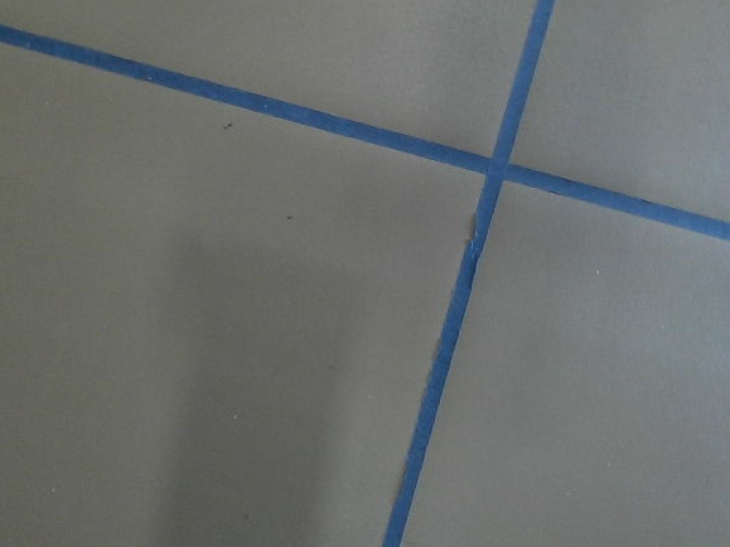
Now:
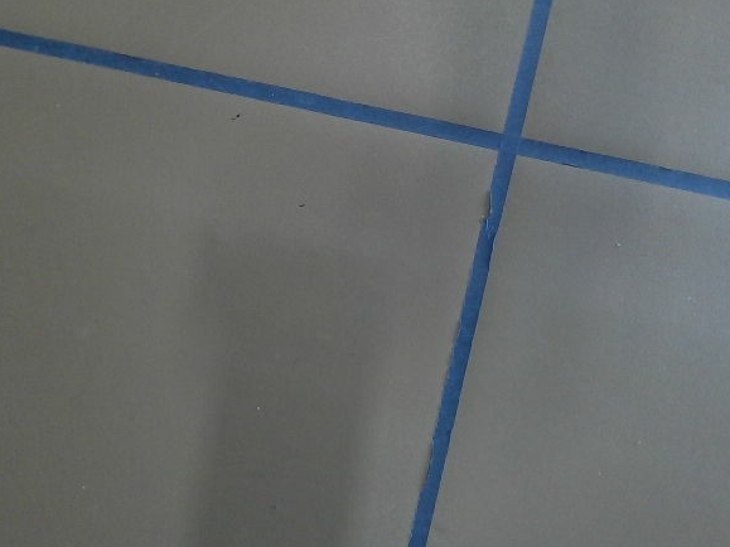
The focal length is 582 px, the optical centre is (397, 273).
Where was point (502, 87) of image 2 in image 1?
[493, 113]
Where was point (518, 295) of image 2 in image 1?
[498, 317]
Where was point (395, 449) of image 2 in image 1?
[370, 462]
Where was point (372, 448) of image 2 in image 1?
[348, 460]
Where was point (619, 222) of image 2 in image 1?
[598, 251]
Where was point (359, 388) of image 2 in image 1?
[338, 402]
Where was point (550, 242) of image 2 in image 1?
[531, 267]
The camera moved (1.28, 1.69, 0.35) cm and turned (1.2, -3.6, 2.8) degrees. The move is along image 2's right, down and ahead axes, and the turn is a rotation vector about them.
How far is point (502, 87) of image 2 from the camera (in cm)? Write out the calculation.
In image 1: (493, 113)
Lens distortion: small
With the camera's turn undone = (493, 113) rotated by (-1.2, 3.6, -2.8) degrees = (523, 119)
Parallax in y = 119 − 87 = 32 px
Pixels from centre = 119 − 273 = -154 px
Depth = (focal length × move down − pixels from centre × move ahead) ÷ parallax = (582 × 1.69 − (-154) × 0.35) ÷ 32 = (983.58 − (-53.9)) ÷ 32 = 1037.48 ÷ 32 = 32.4 cm
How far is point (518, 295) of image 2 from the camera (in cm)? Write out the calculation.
In image 1: (498, 317)
Lens distortion: small
With the camera's turn undone = (498, 317) rotated by (-1.2, 3.6, -2.8) degrees = (539, 324)
Parallax in y = 324 − 295 = 29 px
Pixels from centre = 324 − 273 = 51 px
Depth = (focal length × move down − pixels from centre × move ahead) ÷ parallax = (582 × 1.69 − 51 × 0.35) ÷ 29 = (983.58 − 17.85) ÷ 29 = 965.73 ÷ 29 = 33.3 cm
